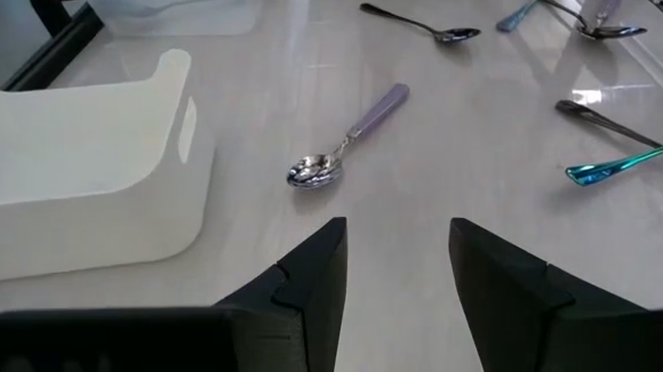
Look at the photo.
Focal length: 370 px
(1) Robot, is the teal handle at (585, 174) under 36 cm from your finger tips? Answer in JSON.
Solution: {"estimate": true}
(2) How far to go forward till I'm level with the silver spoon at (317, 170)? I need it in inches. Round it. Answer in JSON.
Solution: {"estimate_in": 7}
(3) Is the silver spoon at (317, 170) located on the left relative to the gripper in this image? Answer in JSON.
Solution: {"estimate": true}
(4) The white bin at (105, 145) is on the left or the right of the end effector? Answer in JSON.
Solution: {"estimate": "left"}
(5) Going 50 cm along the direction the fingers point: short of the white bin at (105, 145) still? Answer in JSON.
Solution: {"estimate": false}
